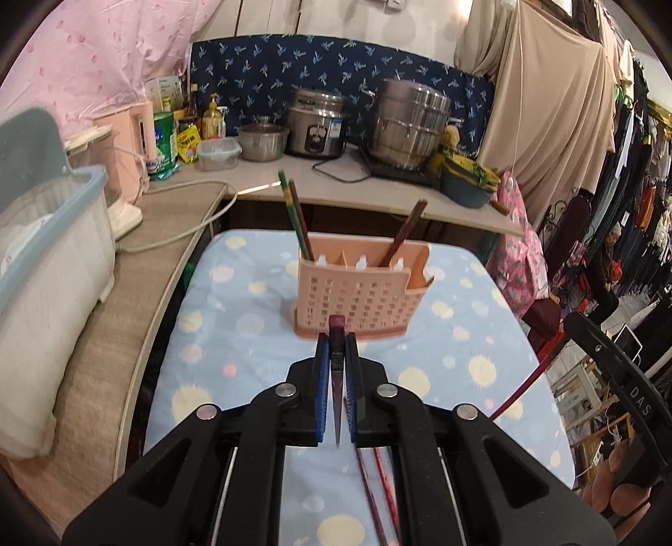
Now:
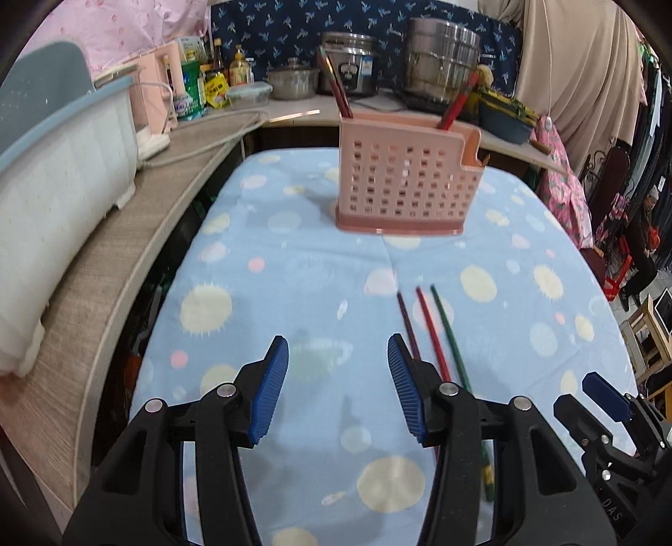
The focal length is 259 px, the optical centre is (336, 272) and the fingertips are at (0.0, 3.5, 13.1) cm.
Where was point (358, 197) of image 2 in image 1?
[313, 316]
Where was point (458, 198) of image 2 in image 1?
[402, 312]
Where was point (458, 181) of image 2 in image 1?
[402, 301]
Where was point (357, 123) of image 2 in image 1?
[313, 266]
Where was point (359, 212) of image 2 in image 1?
[314, 326]
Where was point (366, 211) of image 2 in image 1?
[320, 325]
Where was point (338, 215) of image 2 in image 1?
[296, 325]
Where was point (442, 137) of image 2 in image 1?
[388, 274]
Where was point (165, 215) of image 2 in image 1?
[148, 324]
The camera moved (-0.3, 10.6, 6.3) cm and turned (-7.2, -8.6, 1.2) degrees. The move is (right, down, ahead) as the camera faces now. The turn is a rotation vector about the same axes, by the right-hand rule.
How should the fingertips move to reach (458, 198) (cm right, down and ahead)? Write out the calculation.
Match in image 1: (402, 312)
Lens distortion: too large to triangulate
Depth ≈ 29.9 cm
Right of the camera ≈ 15.8 cm
Down from the camera ≈ -9.5 cm
Offset = (right, down, depth) − fingertips = (15.8, -9.5, 29.9) − (0.0, 3.5, 13.1) = (15.8, -13.0, 16.8) cm
Between the fingers? no
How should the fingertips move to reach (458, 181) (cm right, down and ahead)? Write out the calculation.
Match in image 1: (402, 301)
Lens distortion: too large to triangulate
Depth ≈ 27.8 cm
Right of the camera ≈ 14.9 cm
Down from the camera ≈ -11.1 cm
Offset = (right, down, depth) − fingertips = (14.9, -11.1, 27.8) − (0.0, 3.5, 13.1) = (14.9, -14.6, 14.7) cm
Between the fingers? no
